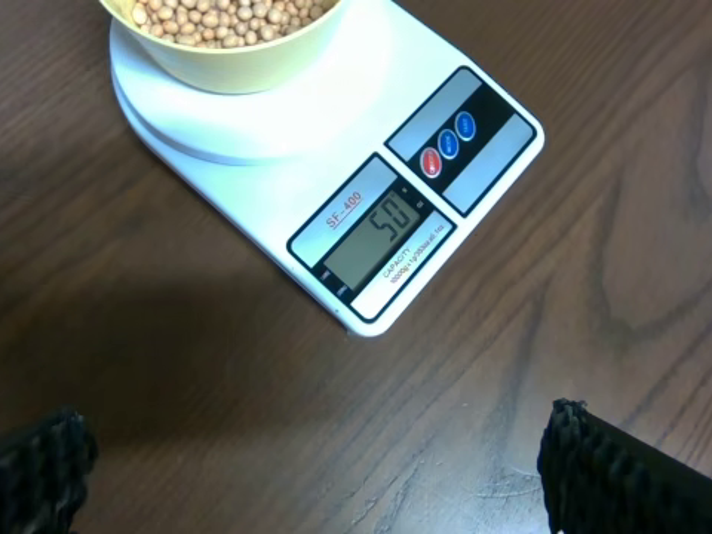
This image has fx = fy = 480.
> Report the depth value at the spot at x=209, y=414.
21.9 cm
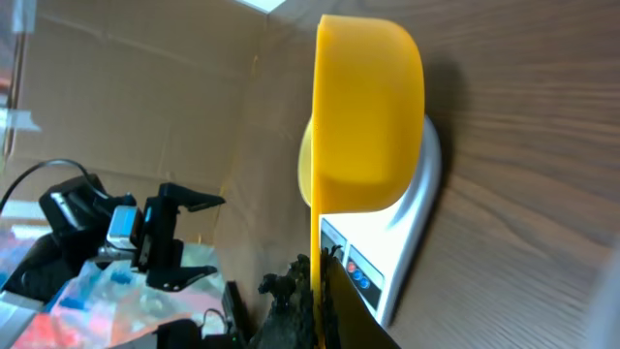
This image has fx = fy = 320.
> Report the depth value at the spot at x=449, y=116.
28.7 cm
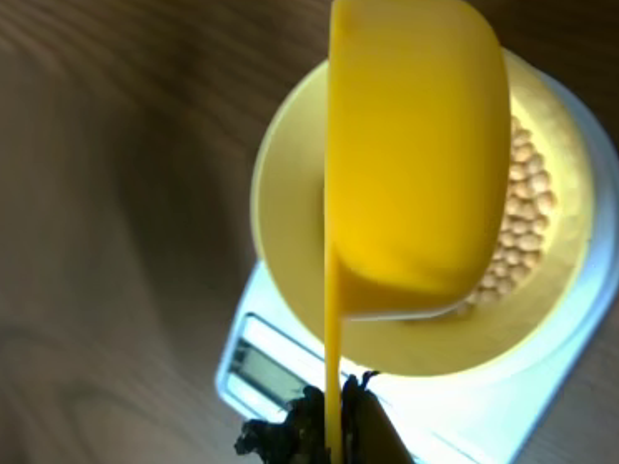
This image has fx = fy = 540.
> Report the depth value at the spot at x=578, y=375.
23.5 cm
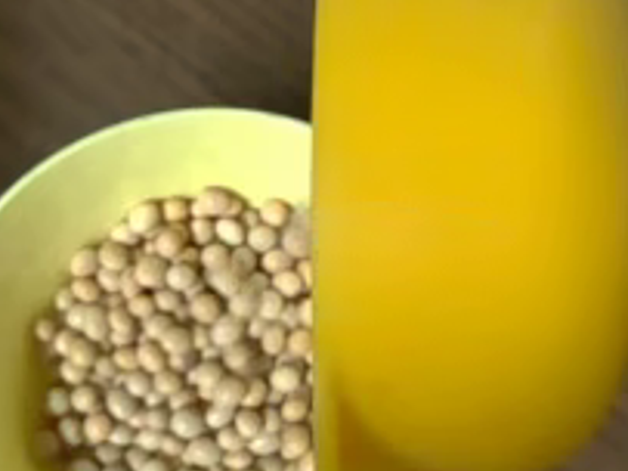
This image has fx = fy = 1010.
> Report the depth value at the spot at x=88, y=320.
22.9 cm
